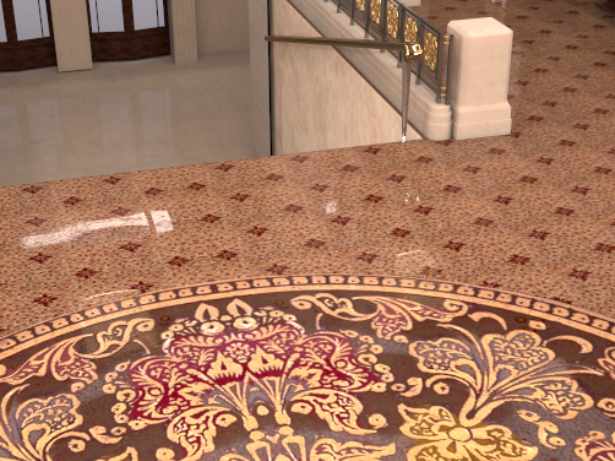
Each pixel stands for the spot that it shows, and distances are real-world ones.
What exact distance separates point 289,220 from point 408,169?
1.17 m

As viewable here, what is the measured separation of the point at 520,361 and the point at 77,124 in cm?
1264

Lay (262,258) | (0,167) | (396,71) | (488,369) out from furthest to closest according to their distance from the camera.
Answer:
1. (0,167)
2. (396,71)
3. (262,258)
4. (488,369)

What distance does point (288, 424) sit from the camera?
515cm

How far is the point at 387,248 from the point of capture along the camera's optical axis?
677 cm

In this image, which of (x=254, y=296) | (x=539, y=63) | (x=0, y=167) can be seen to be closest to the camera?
(x=254, y=296)

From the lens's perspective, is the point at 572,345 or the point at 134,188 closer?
the point at 572,345

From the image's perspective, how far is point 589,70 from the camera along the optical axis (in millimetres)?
9809

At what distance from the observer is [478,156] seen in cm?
808

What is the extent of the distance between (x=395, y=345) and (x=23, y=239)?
2.62m

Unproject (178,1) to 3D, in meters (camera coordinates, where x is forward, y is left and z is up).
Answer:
(19.28, 2.30, 4.04)

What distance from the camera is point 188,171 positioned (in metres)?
7.88

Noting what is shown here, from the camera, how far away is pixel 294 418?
17.0ft

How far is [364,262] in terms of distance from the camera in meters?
6.60

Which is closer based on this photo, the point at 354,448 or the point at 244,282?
the point at 354,448

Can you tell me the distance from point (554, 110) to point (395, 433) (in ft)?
15.0

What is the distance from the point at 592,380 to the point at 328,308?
1.50m

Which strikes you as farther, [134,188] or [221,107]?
[221,107]

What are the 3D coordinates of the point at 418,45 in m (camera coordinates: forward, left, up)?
(7.91, -0.79, 1.32)

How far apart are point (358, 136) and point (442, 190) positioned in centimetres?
261

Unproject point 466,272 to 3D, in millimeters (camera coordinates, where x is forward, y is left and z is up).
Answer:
(6482, -942, -255)

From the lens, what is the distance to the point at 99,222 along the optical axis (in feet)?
23.4

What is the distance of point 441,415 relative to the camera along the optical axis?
5221 mm
